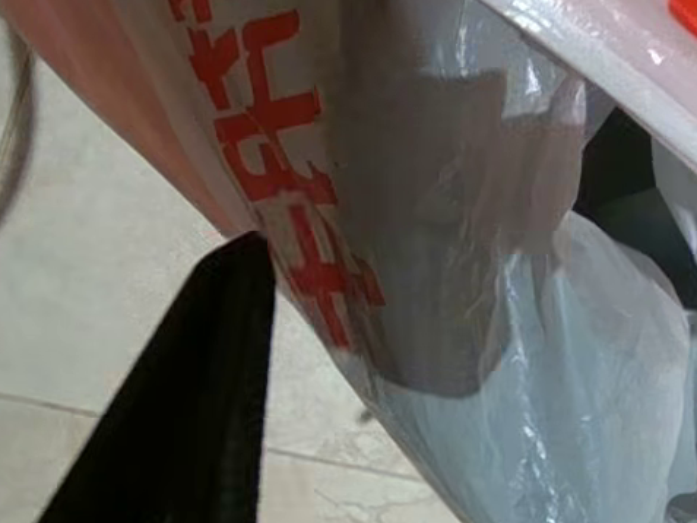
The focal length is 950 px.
Query: Along the viewing direction, how far away is the surface at (35, 231), in meters? Use a full sentence.
Result: Relative to the camera, the surface at (35, 231) sits at a depth of 0.417 metres.
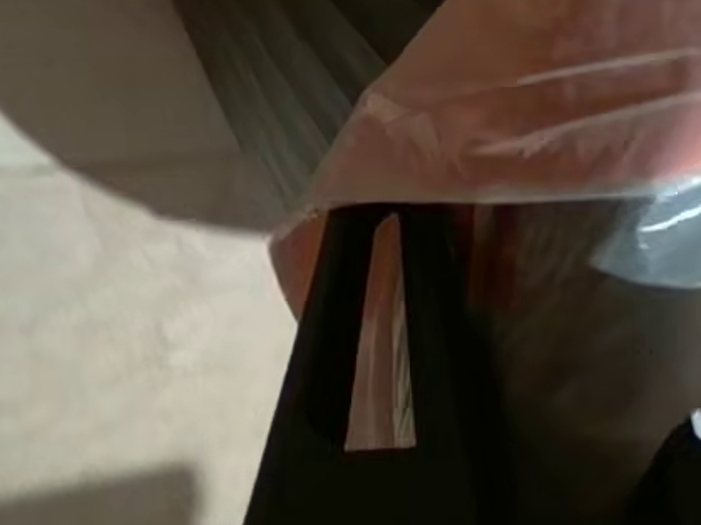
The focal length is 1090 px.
Query: Along the viewing direction, how far away is the surface at (46, 360), in meters? Use a full sentence.
Result: Relative to the camera, the surface at (46, 360) sits at a depth of 0.401 metres.
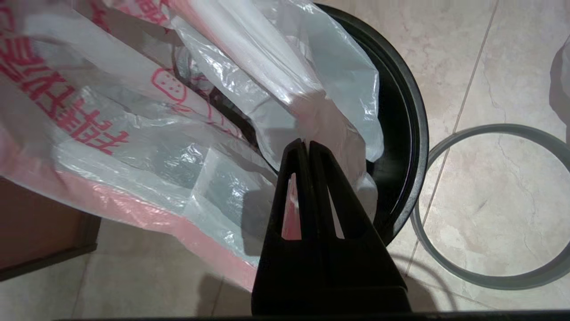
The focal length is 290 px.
Query: Along the viewing direction, how far away is the surface at (539, 89), in meters? Use a full sentence.
Result: Relative to the camera, the surface at (539, 89) sits at a depth of 0.437 metres.
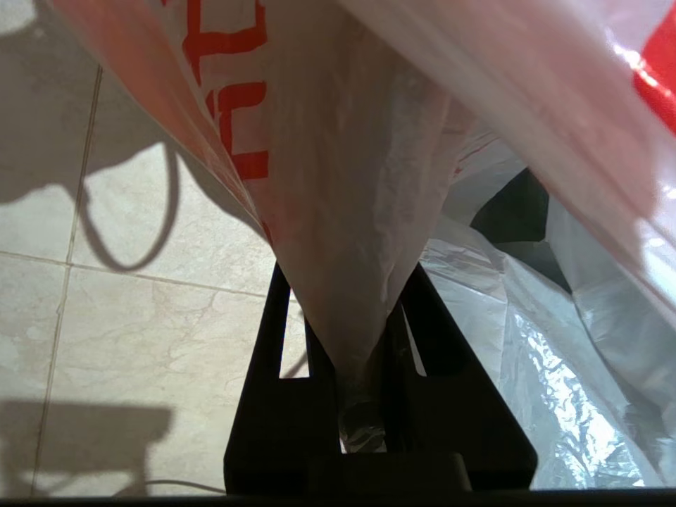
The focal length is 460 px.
Query: Along the viewing direction, how far away is the surface at (70, 479), in meters? Use a full sentence.
Result: Relative to the camera, the surface at (70, 479) sits at a depth of 0.426 metres.
